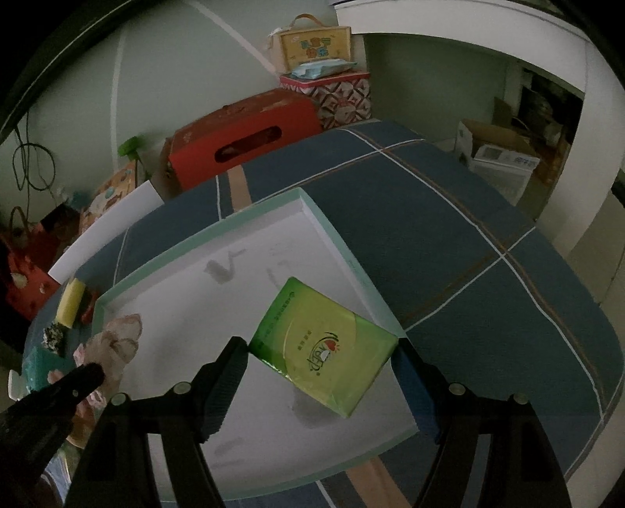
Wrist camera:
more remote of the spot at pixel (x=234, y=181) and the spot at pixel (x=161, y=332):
The spot at pixel (x=234, y=181).
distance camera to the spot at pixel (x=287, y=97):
45cm.
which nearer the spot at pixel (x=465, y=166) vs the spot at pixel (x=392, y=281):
The spot at pixel (x=392, y=281).
